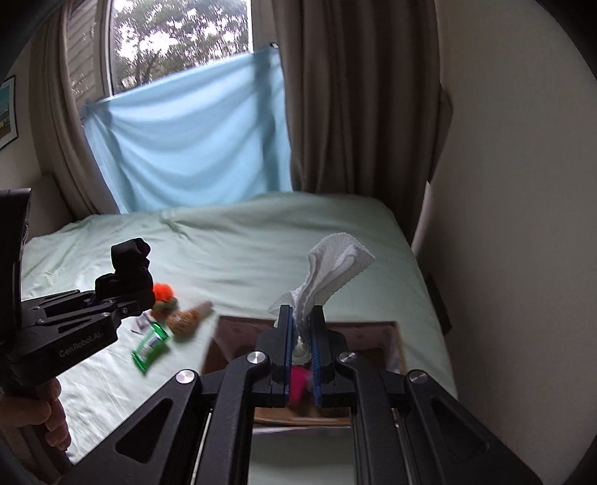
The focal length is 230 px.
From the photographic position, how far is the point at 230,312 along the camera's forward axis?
1.474 feet

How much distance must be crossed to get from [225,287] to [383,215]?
1.555 feet

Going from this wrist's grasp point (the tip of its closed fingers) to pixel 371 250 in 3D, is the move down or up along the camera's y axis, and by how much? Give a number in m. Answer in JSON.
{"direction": "up", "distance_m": 0.042}

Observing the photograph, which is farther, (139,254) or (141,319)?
(141,319)

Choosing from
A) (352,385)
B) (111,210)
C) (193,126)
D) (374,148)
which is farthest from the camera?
(111,210)

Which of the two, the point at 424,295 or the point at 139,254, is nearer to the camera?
the point at 139,254

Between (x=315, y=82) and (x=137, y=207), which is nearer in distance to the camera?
(x=315, y=82)

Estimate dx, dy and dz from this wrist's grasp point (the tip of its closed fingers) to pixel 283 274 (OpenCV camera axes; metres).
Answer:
(-0.038, 0.013, 0.384)

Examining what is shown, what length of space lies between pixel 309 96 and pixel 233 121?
1.155ft

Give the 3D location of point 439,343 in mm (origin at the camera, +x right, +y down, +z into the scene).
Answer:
(261, 171, 351)

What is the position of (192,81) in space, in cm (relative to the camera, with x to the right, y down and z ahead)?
(-42.6, -68.1, 65.0)

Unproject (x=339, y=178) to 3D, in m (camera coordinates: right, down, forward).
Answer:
(0.131, -0.246, 0.732)

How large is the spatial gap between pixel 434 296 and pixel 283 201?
0.575m

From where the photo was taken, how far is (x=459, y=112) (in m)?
0.441

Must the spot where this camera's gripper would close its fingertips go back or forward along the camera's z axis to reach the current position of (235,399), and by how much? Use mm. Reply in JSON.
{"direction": "back", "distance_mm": 74}

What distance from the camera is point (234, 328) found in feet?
1.153

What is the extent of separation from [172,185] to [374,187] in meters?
0.884

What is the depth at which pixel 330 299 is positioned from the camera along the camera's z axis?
17.92 inches

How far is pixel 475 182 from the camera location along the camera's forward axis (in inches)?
17.32

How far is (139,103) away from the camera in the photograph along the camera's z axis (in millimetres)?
674

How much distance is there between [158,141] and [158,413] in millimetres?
1098

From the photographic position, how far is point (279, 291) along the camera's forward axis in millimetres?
480

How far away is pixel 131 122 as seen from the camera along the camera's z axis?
2.381 ft

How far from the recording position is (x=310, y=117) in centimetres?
61.1

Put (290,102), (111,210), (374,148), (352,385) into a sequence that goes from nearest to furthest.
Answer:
(352,385)
(290,102)
(374,148)
(111,210)

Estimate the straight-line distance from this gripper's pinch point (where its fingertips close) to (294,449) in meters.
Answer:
0.279

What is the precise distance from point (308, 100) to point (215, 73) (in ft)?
1.411
